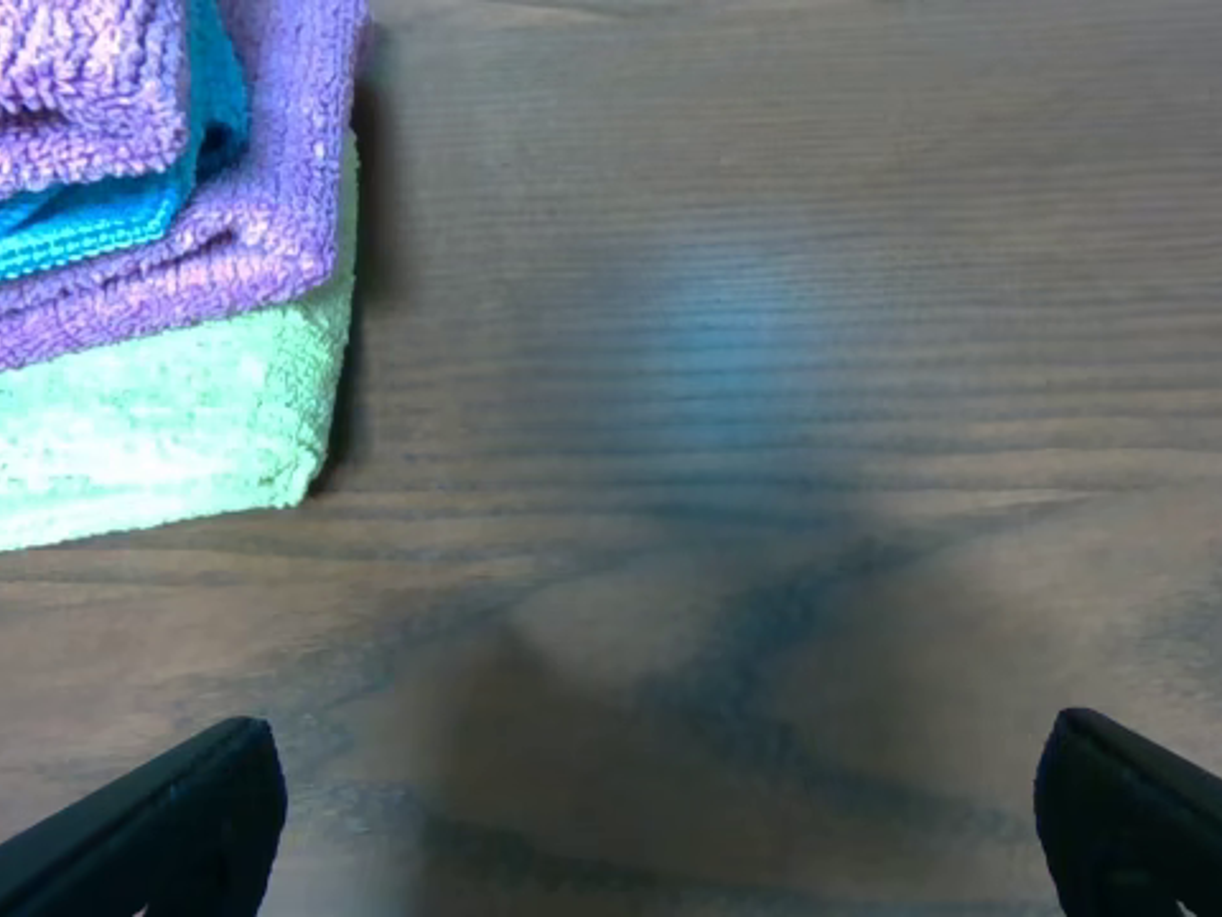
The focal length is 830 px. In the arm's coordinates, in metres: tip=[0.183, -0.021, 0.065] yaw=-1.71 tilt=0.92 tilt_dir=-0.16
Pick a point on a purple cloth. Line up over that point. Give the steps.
Purple cloth: pixel (240, 255)
Where the gripper would land: (626, 803)
Offset right in the picture ≈ -0.082 m
Offset up in the picture ≈ 0.101 m
Picture right, in the arm's axes = (cos(yaw), sin(yaw)) = (cos(-1.71), sin(-1.71)) = (-0.139, -0.990)
Picture up, in the arm's axes = (-sin(yaw), cos(yaw)) = (0.990, -0.139)
Move = offset right * picture right + offset up * picture up = -0.082 * (-0.139, -0.990) + 0.101 * (0.990, -0.139) = (0.111, 0.067) m
Target = tip + move = (0.183, -0.021) + (0.111, 0.067) = (0.294, 0.046) m
Distance to move = sqrt(0.111^2 + 0.067^2) = 0.130 m
Already lined up (within 0.02 m)? 0.130 >= 0.02, so no
